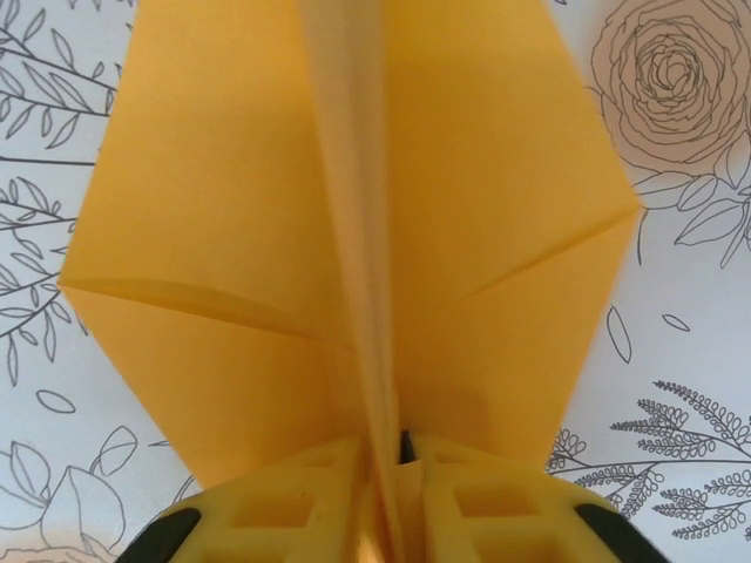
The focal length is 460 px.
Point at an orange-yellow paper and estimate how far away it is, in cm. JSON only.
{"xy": [236, 235], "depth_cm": 8.5}
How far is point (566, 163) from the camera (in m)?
0.091
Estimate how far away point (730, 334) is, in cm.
10.2
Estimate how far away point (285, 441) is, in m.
0.088
